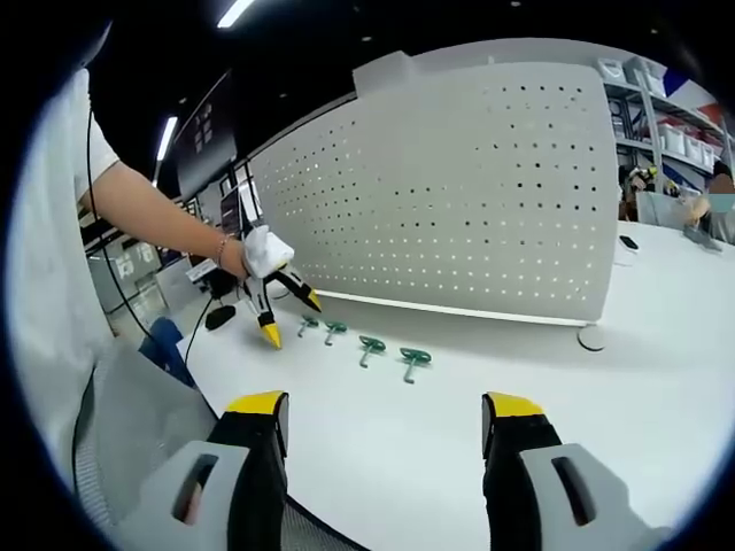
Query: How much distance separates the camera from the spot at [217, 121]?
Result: Around 54.3 cm.
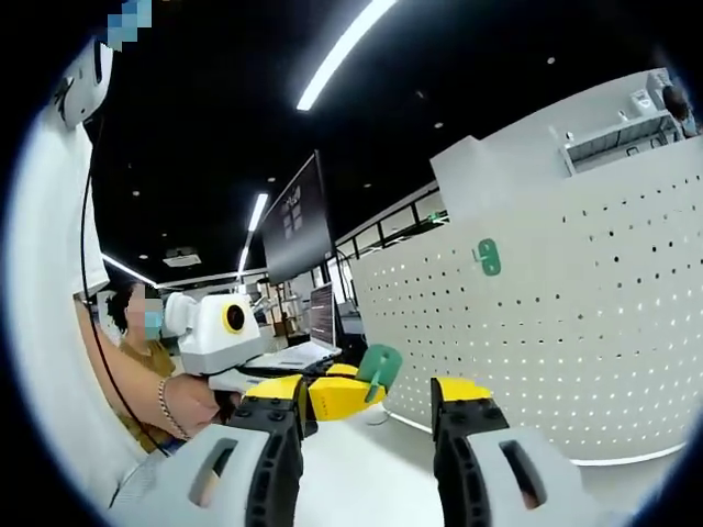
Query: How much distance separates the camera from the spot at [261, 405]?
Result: Around 7.5 cm.
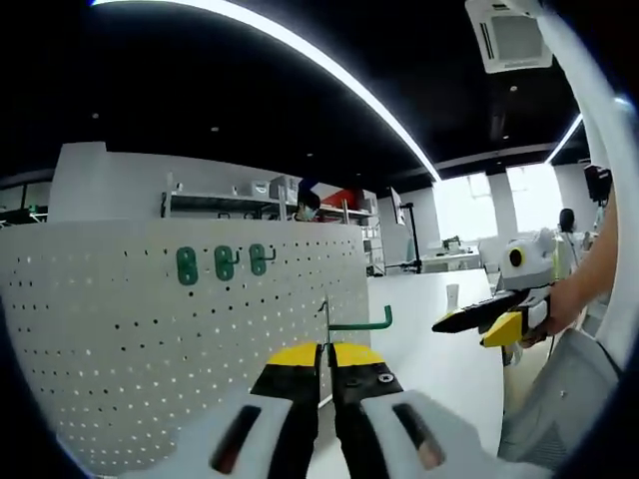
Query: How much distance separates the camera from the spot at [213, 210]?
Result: Around 256.0 cm.
